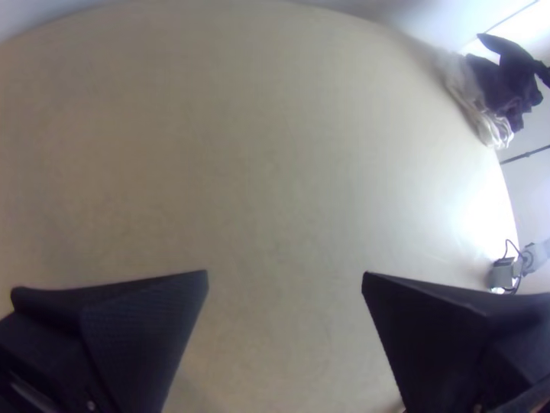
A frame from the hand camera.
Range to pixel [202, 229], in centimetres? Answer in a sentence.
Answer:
Seen from the camera, pixel [202, 229] lies at a depth of 26.1 centimetres.
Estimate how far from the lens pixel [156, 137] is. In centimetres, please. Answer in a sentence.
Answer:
From the lens, pixel [156, 137] is about 26.1 centimetres away.
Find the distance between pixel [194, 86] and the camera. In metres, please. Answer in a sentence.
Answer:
The range from the camera to pixel [194, 86] is 0.289 metres.
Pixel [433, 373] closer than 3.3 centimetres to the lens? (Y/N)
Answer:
N
